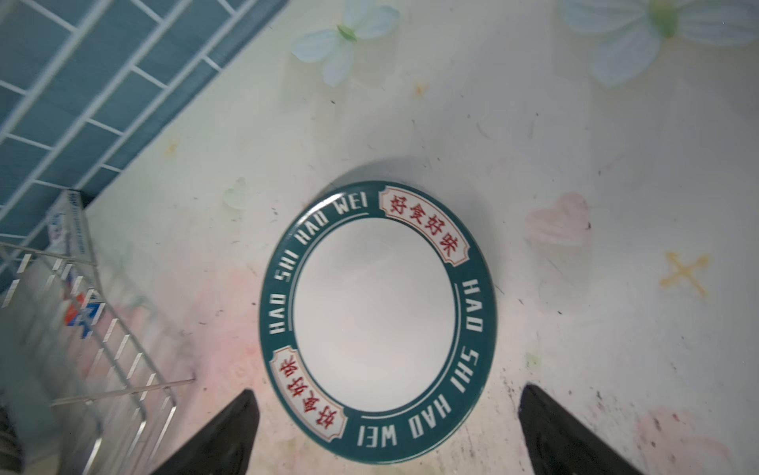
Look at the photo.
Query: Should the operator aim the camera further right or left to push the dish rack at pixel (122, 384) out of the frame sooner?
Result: right
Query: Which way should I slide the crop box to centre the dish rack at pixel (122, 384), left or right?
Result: left
